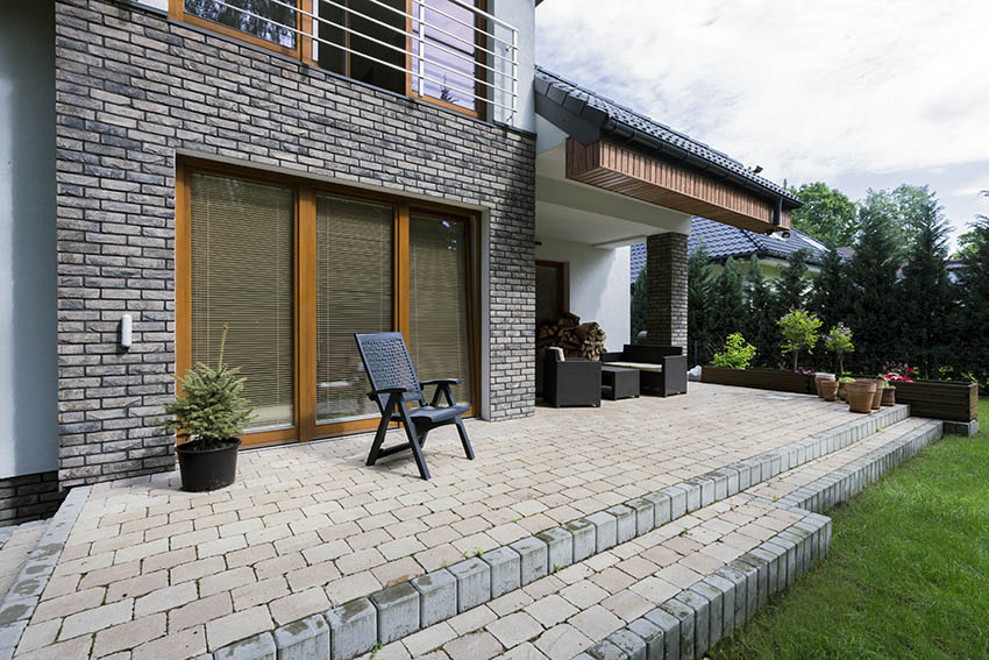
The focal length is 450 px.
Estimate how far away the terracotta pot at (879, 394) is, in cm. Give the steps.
Opposite edges: (881, 379), (877, 409)
Real size ≈ 38.8 cm
Size in the image = √((881 - 877)² + (409 - 379)²) = 30 px
Depth = focal length · real size / size in the image = 450 · 38.8 / 30 = 582.0 cm
